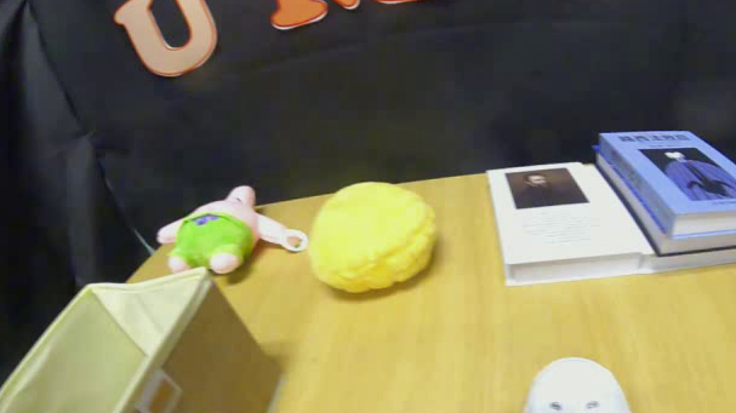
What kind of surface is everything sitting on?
The items are on a light wood-coloured tabletop.
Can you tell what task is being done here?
It isn't clear from this one frame, but it may be tidying items into the open container.
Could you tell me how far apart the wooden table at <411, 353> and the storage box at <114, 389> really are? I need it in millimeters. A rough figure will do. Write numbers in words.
three hundred fifty-two millimetres
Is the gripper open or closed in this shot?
Can't tell, no clear jaws in view.
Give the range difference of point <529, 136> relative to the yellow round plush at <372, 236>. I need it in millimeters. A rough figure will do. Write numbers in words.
three hundred sixteen millimetres
